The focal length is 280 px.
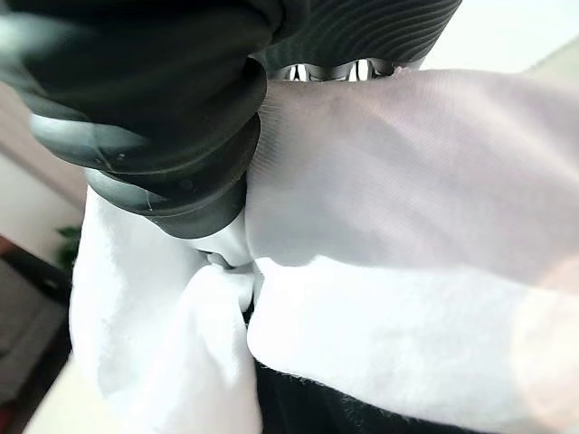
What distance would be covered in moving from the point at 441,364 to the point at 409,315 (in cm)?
1.6

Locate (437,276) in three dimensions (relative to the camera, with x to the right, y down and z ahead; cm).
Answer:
(4.5, 1.4, 8.2)

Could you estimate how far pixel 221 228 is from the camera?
7.6 cm

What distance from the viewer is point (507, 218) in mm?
86

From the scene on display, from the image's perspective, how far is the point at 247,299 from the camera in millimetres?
82

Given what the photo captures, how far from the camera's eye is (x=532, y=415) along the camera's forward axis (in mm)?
74

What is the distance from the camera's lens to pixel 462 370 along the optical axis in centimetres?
7.8

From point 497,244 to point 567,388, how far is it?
0.040m

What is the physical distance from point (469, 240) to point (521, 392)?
42 millimetres

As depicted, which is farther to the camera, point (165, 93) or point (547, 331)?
point (547, 331)

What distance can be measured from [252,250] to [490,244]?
7.0 cm

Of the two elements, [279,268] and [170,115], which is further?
[279,268]

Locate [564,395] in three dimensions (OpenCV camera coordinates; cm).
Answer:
(7.4, 4.4, 7.2)

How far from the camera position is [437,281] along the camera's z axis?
82 mm

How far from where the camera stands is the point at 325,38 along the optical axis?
0.250 feet

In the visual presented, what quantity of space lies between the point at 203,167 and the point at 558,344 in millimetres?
103

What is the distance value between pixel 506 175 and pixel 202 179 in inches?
3.50

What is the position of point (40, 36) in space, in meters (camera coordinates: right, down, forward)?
(-0.034, -0.027, 0.040)

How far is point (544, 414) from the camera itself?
0.073 m

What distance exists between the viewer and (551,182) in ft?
0.284
